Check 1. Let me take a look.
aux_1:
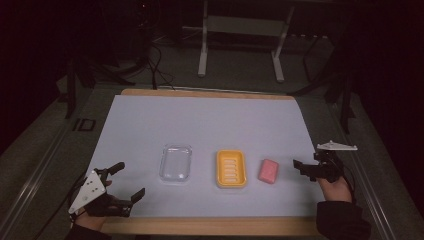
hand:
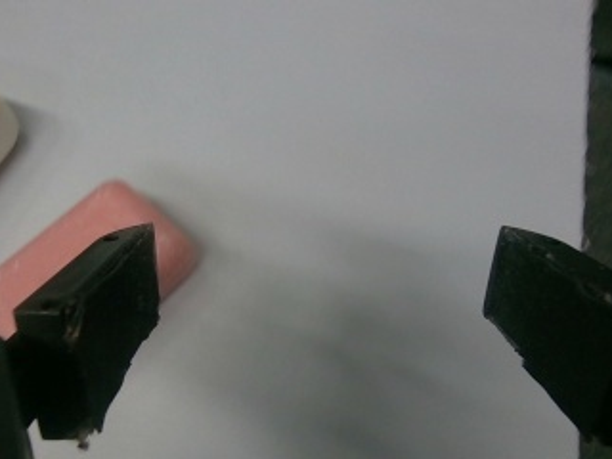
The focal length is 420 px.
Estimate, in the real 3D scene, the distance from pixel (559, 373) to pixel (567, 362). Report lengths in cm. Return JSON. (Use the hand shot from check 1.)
{"estimate_cm": 0.3}
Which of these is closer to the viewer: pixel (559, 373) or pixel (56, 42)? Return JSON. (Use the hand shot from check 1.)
{"estimate": "pixel (559, 373)"}
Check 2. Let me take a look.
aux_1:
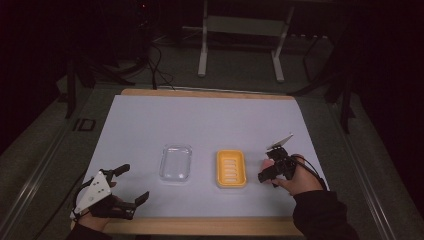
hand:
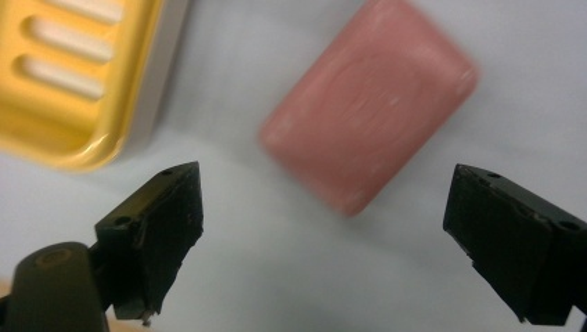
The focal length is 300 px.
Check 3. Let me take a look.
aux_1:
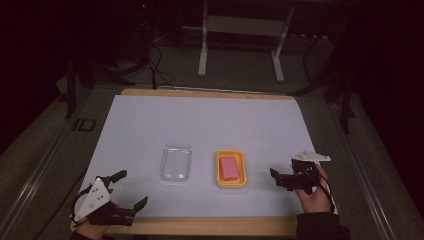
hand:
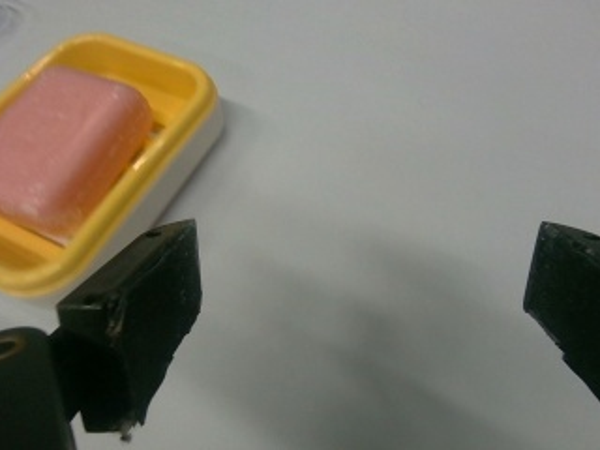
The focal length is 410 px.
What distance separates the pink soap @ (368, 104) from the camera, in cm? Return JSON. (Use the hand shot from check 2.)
{"estimate_cm": 10.9}
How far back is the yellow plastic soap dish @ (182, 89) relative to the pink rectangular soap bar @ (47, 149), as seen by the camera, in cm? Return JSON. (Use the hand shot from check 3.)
{"estimate_cm": 3.7}
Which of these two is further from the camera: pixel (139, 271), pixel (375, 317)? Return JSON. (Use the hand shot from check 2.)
{"estimate": "pixel (375, 317)"}
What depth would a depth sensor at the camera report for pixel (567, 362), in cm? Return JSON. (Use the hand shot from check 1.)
{"estimate_cm": 7.5}
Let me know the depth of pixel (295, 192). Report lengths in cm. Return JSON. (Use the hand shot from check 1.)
{"estimate_cm": 21.0}
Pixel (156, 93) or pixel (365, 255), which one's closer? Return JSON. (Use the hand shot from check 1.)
{"estimate": "pixel (365, 255)"}
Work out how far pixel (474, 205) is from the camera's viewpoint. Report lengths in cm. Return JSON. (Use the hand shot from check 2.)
{"estimate_cm": 8.4}
